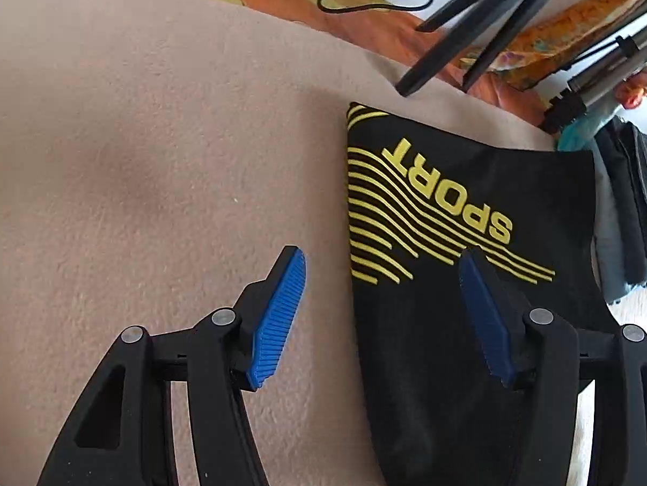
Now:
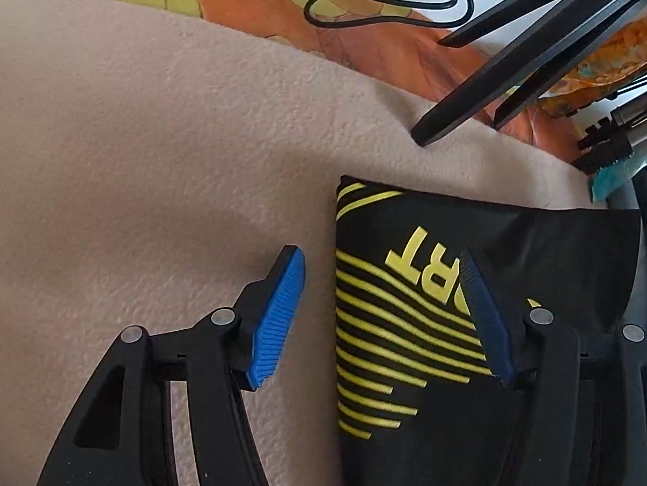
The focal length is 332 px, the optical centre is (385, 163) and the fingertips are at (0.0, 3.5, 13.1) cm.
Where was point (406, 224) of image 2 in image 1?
[395, 134]
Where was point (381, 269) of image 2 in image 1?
[379, 158]
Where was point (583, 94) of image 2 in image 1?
[540, 67]
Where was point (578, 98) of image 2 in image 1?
[537, 71]
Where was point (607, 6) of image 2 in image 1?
out of view
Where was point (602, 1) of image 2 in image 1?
out of view
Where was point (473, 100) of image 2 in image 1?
[439, 63]
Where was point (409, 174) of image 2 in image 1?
[396, 110]
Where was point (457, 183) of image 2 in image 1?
[433, 121]
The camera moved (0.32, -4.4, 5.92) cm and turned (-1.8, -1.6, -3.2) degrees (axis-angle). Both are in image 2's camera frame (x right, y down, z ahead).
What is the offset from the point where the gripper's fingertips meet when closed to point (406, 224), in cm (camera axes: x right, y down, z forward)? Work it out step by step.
In image 1: (395, 134)
Lens distortion: small
Without the rotation = (395, 134) rotated by (1.8, 1.6, 3.2) degrees = (406, 124)
Disparity in y = 124 - 224 = -100 px
Pixels from centre = 124 - 163 = -39 px
Depth = (focal length * move down - pixels from centre * move ahead) / disparity = (332 * (-4.4) - (-39) * 5.92) / (-100) = (-1460.8 - (-230.88)) / (-100) = -1229.92 / (-100) = 12.3 cm
Right of the camera = (x - centre x) * depth / focal length = (406 - 385) * 12.3 / 332 = 0.8 cm
Down from the camera = (y - centre y) * depth / focal length = (224 - 163) * 12.3 / 332 = 2.3 cm
From the fingertips = (right, down, depth) - fingertips = (0.8, 2.3, 12.3) - (0.0, 3.5, 13.1) = (0.8, -1.2, -0.8) cm
Between the fingers? maybe
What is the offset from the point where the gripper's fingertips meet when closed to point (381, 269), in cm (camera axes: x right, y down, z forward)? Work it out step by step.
In image 1: (379, 158)
Lens distortion: small
Without the rotation = (379, 158) rotated by (1.8, 1.6, 3.2) degrees = (389, 147)
Disparity in y = 147 - 269 = -122 px
Pixels from centre = 147 - 163 = -16 px
Depth = (focal length * move down - pixels from centre * move ahead) / disparity = (332 * (-4.4) - (-16) * 5.92) / (-122) = (-1460.8 - (-94.72)) / (-122) = -1366.08 / (-122) = 11.2 cm
Right of the camera = (x - centre x) * depth / focal length = (381 - 385) * 11.2 / 332 = -0.1 cm
Down from the camera = (y - centre y) * depth / focal length = (269 - 163) * 11.2 / 332 = 3.6 cm
From the fingertips = (right, down, depth) - fingertips = (-0.1, 3.6, 11.2) - (0.0, 3.5, 13.1) = (-0.1, 0.1, -1.9) cm
Between the fingers? yes
